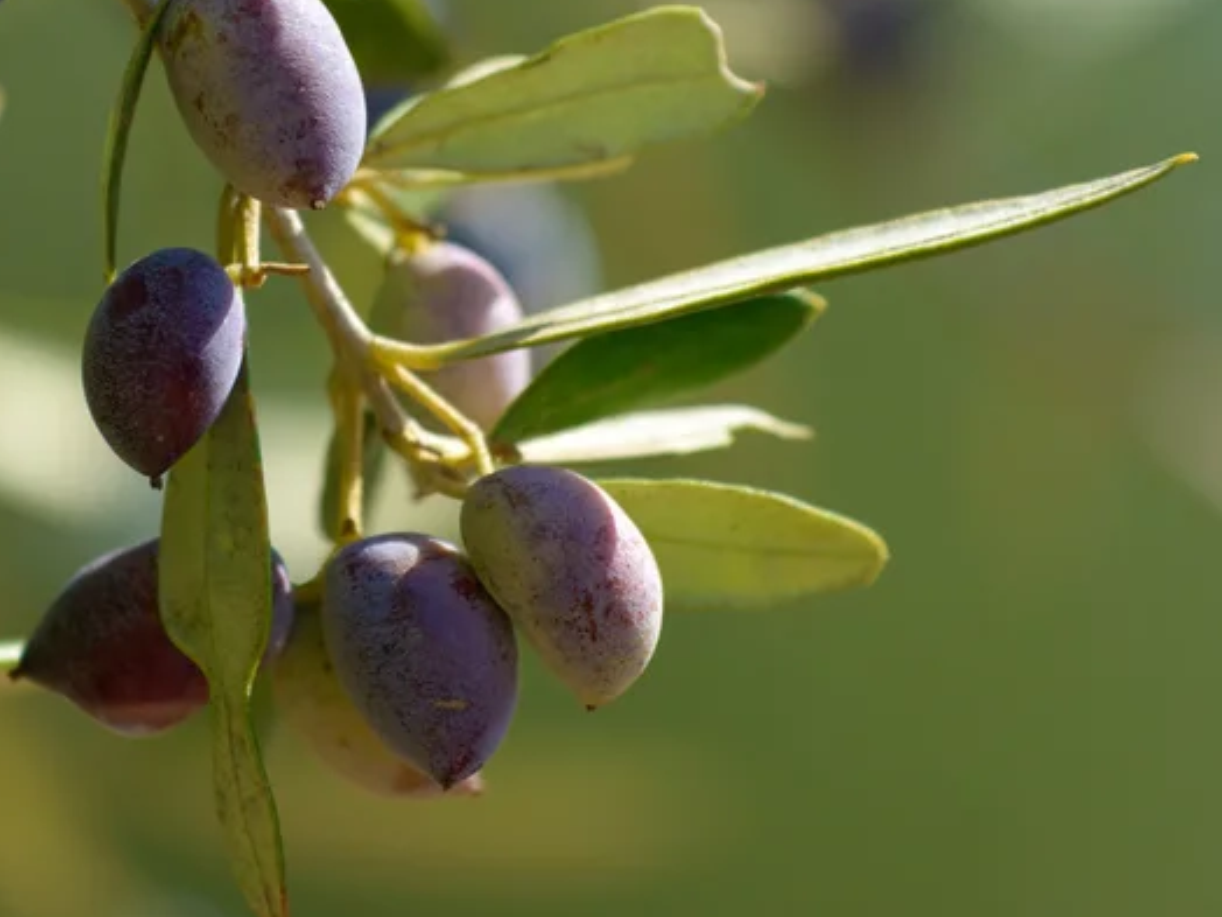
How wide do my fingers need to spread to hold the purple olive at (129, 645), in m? Around 0.015 m across.
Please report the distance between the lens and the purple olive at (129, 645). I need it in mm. 250 mm or so.
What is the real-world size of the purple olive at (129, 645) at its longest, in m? 0.022 m, roughly.
